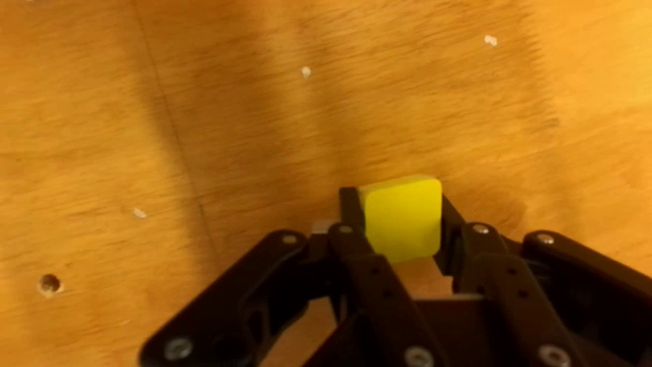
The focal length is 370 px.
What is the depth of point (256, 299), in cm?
9.3
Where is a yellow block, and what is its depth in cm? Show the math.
Position in the image: (401, 200)
Endpoints: (366, 224), (440, 213)
Size in the image = sqrt((440 - 366)^2 + (224 - 213)^2) = 75 px
Actual size ≈ 2.9 cm
Depth = focal length * actual size / size in the image = 370 * 2.9 / 75 = 14.3 cm
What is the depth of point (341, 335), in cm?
8.4
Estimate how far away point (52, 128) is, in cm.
16.3
